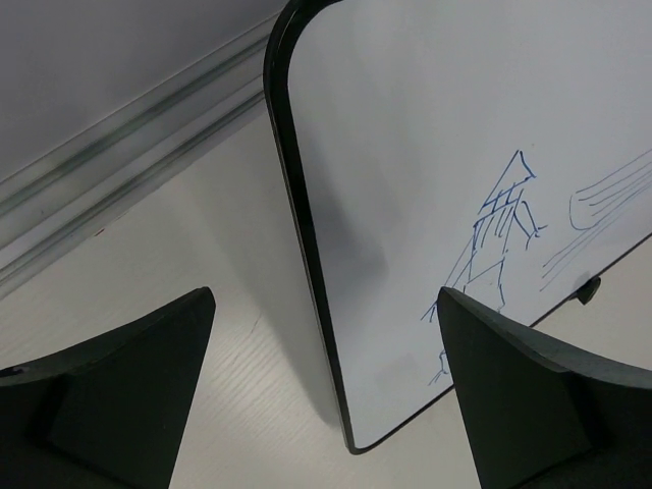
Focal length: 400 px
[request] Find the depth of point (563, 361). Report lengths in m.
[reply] 0.082 m
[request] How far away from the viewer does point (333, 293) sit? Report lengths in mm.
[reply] 172 mm
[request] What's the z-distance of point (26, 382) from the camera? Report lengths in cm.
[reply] 6.3 cm
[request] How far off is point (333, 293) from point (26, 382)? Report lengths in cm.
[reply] 12.0 cm
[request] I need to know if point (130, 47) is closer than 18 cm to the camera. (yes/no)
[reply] no
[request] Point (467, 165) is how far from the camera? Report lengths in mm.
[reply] 176 mm
